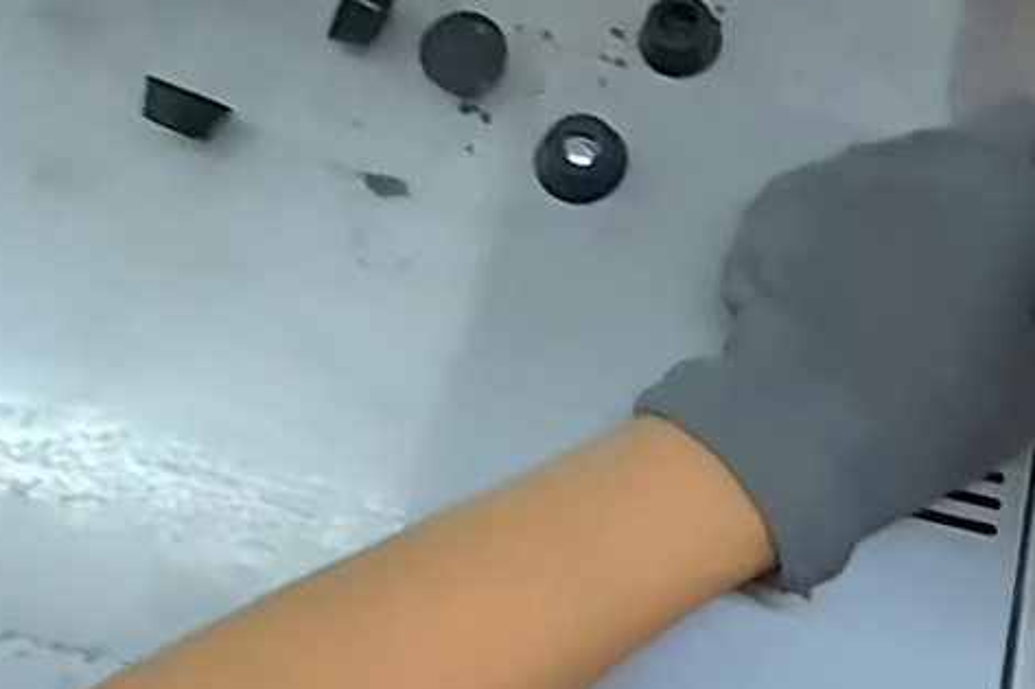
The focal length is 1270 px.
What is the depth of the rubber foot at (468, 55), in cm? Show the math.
Opposite edges: (463, 10), (463, 101)
True size ~ 2.7 cm
Size in pixels = 101 - 10 = 91 px
Distance from the camera = focal length * true size / size in pixels = 1270 * 2.7 / 91 = 37.7 cm
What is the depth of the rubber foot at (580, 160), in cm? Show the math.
Opposite edges: (533, 159), (628, 159)
True size ~ 2.6 cm
Size in pixels = 628 - 533 = 95 px
Distance from the camera = focal length * true size / size in pixels = 1270 * 2.6 / 95 = 34.8 cm
